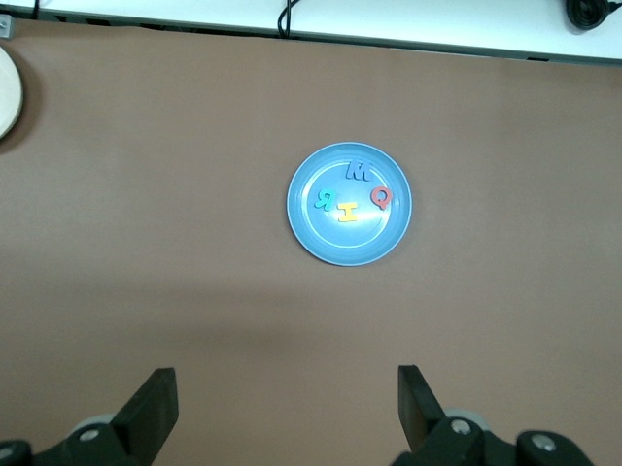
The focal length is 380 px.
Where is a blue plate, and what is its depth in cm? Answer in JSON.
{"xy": [340, 248], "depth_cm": 60.4}
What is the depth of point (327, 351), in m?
0.604
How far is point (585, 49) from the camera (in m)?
0.613
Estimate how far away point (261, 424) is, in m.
0.600
